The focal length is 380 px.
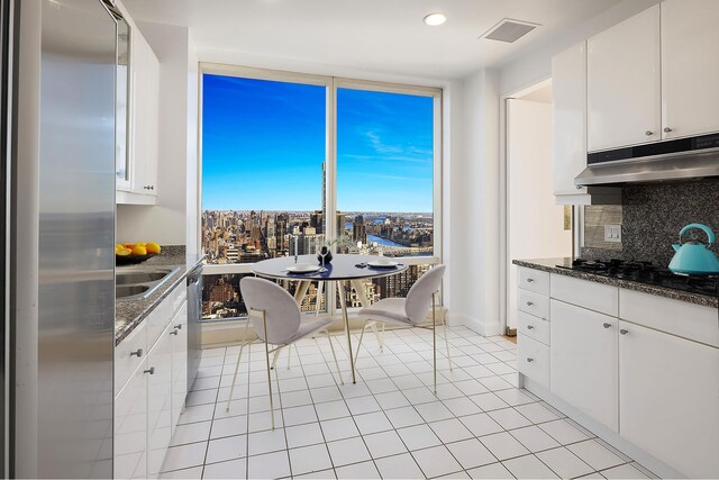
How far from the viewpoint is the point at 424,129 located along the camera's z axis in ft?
14.1

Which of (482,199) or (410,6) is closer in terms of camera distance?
(410,6)

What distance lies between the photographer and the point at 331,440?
6.71ft

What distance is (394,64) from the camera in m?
3.64

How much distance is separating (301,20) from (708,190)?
109 inches

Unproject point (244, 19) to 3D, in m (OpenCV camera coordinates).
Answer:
(-0.85, -1.62, 2.82)

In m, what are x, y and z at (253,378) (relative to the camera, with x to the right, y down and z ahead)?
(-0.79, 1.03, 2.83)

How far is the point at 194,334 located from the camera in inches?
101

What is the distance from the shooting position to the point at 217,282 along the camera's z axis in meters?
3.67

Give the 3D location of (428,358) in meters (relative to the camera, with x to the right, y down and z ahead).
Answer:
(0.59, 1.00, 3.24)

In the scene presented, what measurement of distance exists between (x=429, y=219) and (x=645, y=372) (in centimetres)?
274

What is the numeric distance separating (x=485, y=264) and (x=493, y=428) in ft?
6.36

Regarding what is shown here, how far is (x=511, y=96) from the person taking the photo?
369cm

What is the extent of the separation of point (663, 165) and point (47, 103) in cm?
239

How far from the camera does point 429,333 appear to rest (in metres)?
3.97

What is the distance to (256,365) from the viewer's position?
10.1 feet

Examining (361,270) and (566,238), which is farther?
(566,238)

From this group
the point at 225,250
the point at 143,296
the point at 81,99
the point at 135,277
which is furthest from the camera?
the point at 225,250

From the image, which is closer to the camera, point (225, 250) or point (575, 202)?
point (575, 202)

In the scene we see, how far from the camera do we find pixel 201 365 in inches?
121

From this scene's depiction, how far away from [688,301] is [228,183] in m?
3.44

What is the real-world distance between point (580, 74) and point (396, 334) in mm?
2715

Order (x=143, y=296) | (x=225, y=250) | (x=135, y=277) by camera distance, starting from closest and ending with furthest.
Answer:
(x=143, y=296) → (x=135, y=277) → (x=225, y=250)
